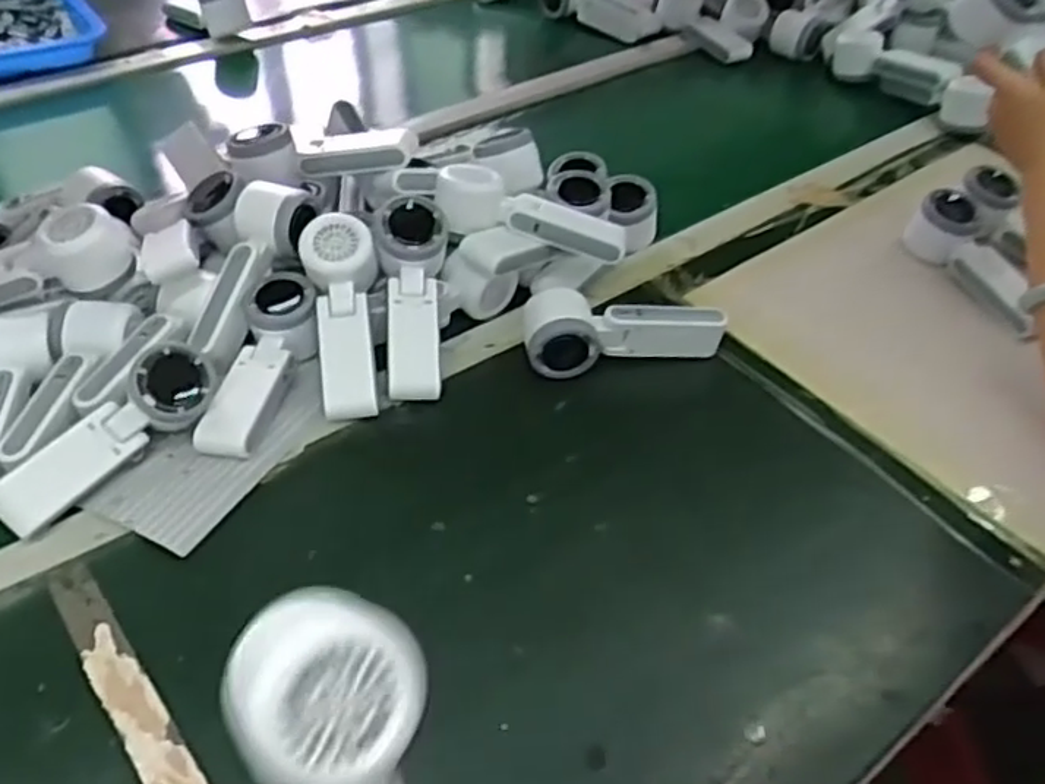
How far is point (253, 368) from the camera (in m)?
0.661
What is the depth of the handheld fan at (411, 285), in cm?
71.3
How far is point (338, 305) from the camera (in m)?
0.677
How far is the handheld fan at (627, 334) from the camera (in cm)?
73.9
